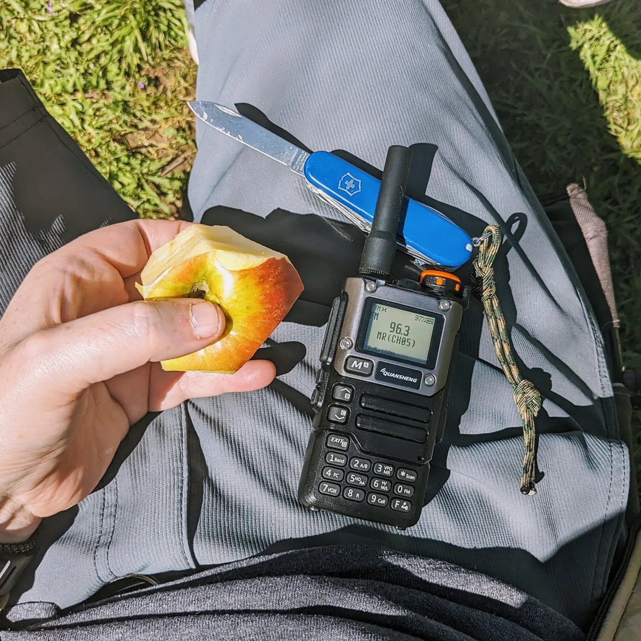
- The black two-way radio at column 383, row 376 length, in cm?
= 17.1
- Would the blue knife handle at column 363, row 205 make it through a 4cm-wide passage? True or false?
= true
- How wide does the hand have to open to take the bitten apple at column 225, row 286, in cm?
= 6.2
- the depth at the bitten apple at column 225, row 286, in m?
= 0.367
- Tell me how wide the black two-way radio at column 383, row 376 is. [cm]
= 6.0
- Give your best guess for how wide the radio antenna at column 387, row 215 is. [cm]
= 1.2
